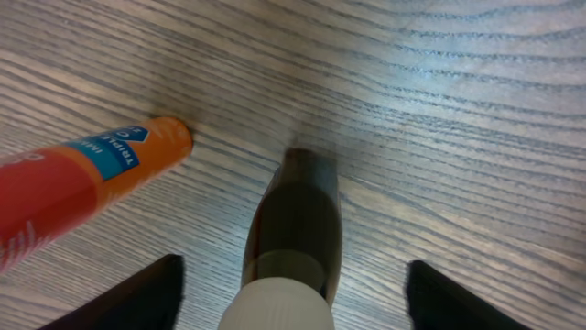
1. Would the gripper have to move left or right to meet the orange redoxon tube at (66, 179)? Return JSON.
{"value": "left"}
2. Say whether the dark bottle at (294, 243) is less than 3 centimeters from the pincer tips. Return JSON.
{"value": true}
